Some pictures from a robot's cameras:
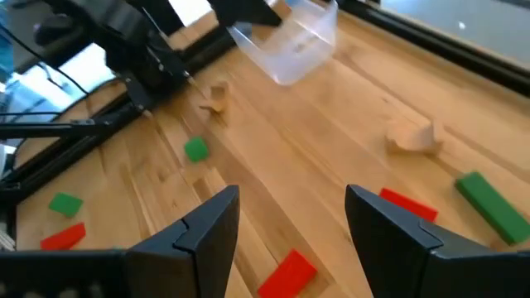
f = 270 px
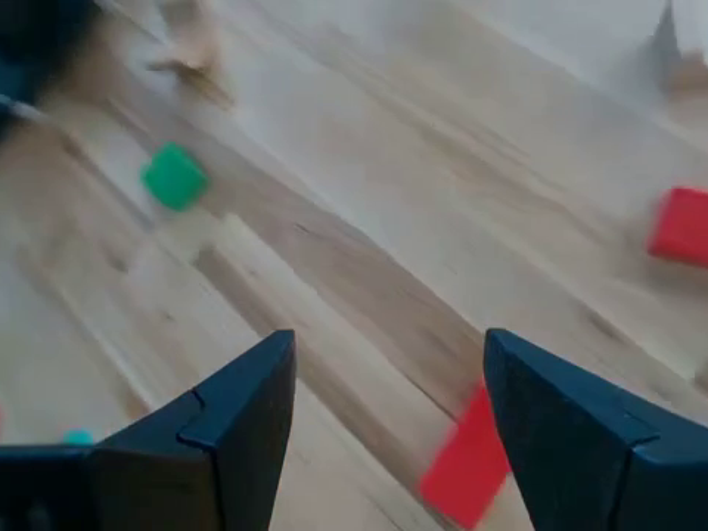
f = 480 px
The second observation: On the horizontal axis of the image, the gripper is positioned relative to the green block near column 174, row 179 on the right.
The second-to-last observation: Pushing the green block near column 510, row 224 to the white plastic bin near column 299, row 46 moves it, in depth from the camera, farther
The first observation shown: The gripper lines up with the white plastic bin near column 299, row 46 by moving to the right.
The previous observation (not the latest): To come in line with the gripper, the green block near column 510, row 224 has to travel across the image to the left.
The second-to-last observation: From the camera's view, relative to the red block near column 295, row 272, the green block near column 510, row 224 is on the right.
